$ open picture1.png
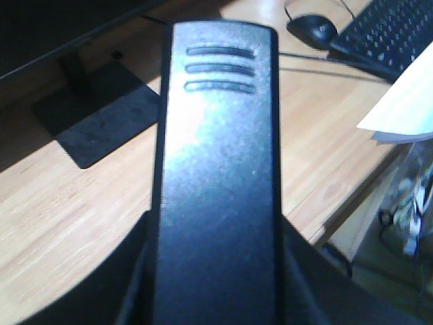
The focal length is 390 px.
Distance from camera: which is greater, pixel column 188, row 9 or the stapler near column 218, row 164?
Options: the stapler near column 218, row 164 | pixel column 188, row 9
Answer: pixel column 188, row 9
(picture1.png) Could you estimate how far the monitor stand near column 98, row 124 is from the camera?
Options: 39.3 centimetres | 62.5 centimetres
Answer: 62.5 centimetres
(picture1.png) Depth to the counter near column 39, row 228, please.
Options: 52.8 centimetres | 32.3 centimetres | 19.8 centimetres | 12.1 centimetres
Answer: 52.8 centimetres
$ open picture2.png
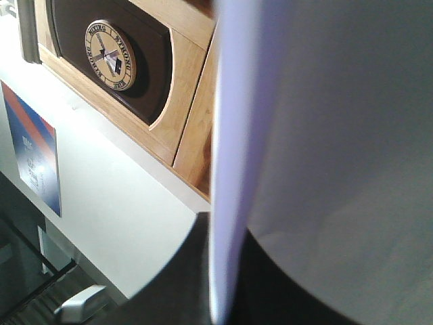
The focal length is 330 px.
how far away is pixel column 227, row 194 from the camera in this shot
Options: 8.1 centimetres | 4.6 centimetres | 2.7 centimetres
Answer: 8.1 centimetres
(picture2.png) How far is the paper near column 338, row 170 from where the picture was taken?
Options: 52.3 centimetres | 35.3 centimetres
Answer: 35.3 centimetres
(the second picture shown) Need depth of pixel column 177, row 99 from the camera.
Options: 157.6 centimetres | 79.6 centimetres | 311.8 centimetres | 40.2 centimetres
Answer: 79.6 centimetres
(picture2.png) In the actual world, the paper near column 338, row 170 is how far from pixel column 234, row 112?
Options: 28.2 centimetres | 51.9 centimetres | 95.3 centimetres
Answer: 28.2 centimetres
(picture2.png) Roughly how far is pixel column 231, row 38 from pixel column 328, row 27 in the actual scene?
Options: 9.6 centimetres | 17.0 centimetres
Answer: 17.0 centimetres
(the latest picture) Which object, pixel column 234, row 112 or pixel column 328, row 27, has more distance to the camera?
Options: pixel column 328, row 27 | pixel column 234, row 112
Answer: pixel column 328, row 27
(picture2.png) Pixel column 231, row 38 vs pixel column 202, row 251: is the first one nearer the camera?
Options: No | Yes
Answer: No
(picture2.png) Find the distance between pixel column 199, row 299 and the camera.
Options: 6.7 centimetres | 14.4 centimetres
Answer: 6.7 centimetres
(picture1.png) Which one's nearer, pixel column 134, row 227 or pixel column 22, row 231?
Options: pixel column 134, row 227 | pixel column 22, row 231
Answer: pixel column 134, row 227
